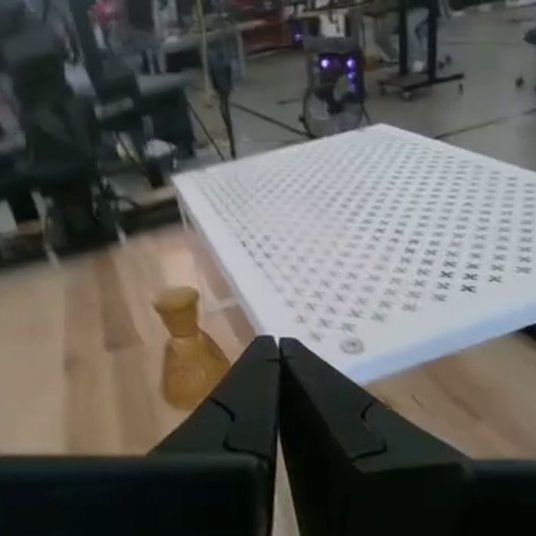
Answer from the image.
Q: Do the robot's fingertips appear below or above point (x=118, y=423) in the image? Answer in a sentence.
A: In the image, the robot's fingertips are above point (x=118, y=423).
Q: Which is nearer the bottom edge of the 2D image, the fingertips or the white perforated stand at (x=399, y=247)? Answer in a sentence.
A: The fingertips are nearer the bottom of the 2D image than the white perforated stand at (x=399, y=247).
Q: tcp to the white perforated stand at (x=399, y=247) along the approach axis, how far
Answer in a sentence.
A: Depth-wise, along the approach, the white perforated stand at (x=399, y=247) lies in front of the fingers by 166 millimeters.
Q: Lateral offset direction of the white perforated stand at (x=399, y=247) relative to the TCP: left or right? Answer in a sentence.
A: To reach the white perforated stand at (x=399, y=247), the hand has to go right.
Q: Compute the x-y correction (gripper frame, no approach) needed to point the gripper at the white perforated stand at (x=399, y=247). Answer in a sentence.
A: To line the gripper up with the white perforated stand at (x=399, y=247) in its own frame, it should move 84 millimeters right and 27 millimeters down.
